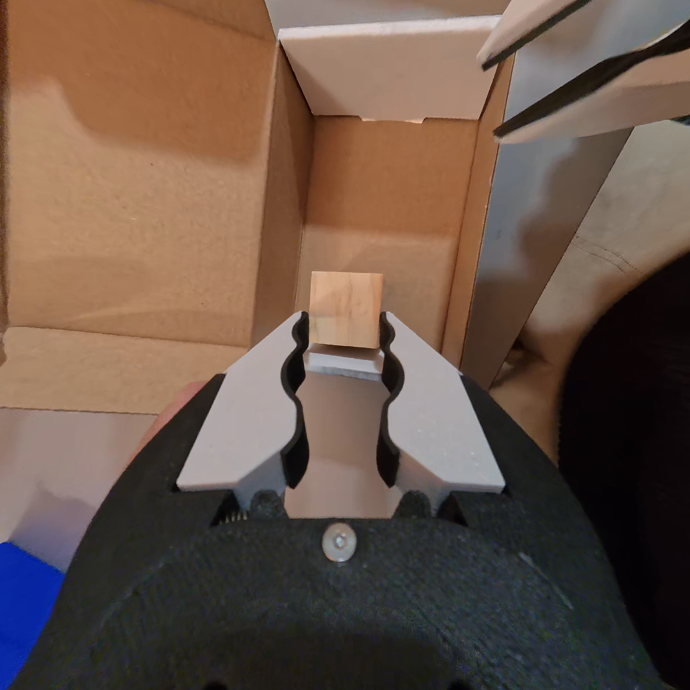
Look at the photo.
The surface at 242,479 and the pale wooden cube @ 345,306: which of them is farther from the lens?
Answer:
The pale wooden cube @ 345,306
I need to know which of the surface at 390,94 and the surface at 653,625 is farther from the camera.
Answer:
The surface at 653,625
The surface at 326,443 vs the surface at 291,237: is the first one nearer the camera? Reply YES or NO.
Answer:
NO
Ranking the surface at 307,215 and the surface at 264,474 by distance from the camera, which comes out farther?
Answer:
The surface at 307,215
